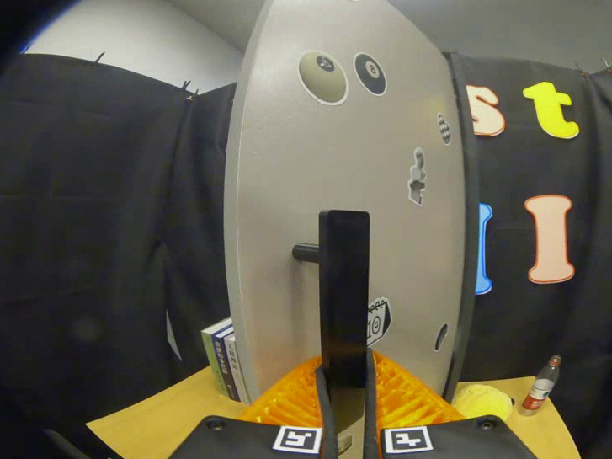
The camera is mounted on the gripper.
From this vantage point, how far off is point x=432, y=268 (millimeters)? 285
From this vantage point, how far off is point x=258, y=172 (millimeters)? 138
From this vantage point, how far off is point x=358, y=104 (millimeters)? 192
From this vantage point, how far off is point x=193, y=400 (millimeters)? 613
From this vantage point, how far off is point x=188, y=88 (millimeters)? 1234
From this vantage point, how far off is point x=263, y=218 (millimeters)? 139
